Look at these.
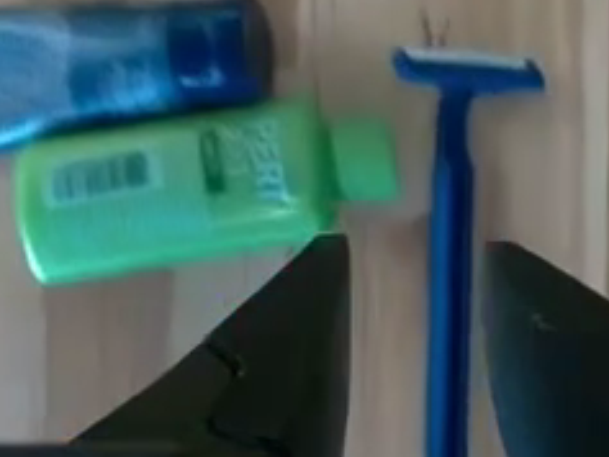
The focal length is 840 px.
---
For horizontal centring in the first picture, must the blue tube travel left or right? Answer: Right.
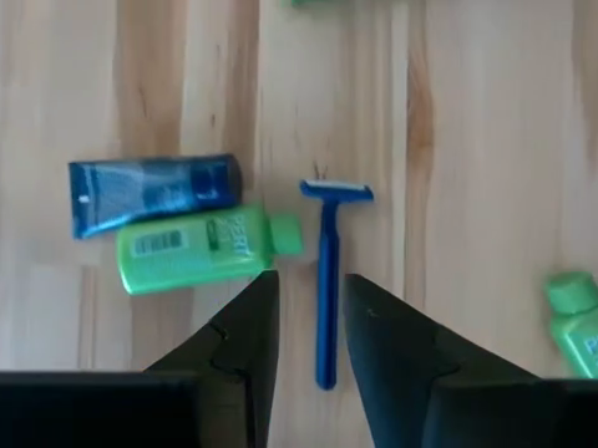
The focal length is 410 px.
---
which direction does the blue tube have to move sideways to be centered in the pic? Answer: Right.
